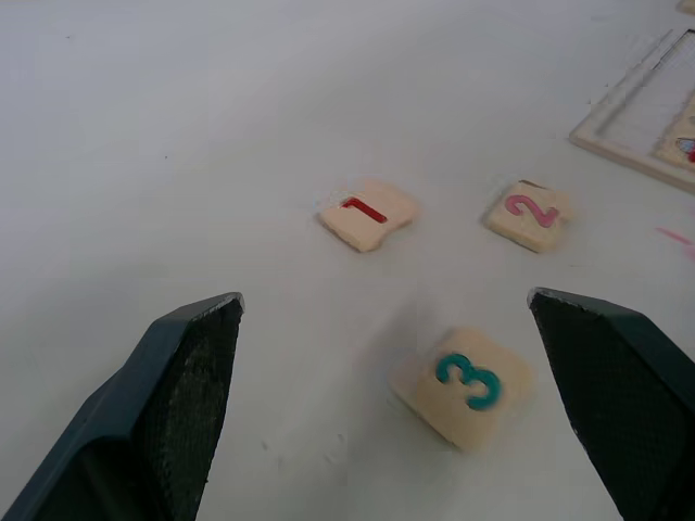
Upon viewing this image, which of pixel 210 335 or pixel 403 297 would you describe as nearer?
pixel 210 335

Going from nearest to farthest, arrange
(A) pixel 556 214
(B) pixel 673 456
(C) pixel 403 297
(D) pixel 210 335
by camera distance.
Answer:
(B) pixel 673 456
(D) pixel 210 335
(C) pixel 403 297
(A) pixel 556 214

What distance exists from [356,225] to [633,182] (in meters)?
0.139

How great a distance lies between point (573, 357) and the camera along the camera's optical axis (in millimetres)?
85

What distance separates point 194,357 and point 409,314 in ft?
0.314

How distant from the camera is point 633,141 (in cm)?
22.5

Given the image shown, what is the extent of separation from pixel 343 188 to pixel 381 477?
0.406 ft

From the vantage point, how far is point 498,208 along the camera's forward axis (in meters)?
0.192

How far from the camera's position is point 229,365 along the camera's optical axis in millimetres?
93

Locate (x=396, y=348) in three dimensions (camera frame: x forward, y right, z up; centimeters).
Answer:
(14.6, 1.6, -3.1)

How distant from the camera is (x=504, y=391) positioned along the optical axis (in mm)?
135

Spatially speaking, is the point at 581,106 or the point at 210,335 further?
the point at 581,106

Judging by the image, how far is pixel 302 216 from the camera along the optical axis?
7.38 inches

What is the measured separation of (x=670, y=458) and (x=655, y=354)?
0.049 ft

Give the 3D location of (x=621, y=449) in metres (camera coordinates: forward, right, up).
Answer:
(0.070, 0.045, -0.032)

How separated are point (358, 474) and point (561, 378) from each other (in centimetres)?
6.3

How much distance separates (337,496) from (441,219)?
11.8 centimetres

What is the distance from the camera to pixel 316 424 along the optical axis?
5.06 inches

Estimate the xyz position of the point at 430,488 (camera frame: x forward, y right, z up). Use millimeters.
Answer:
(117, 23, -63)

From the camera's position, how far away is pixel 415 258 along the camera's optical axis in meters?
0.173

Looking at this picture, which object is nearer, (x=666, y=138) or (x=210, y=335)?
(x=210, y=335)

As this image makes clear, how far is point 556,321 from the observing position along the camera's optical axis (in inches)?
3.63

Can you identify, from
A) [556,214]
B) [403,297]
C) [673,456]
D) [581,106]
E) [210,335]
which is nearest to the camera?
[673,456]
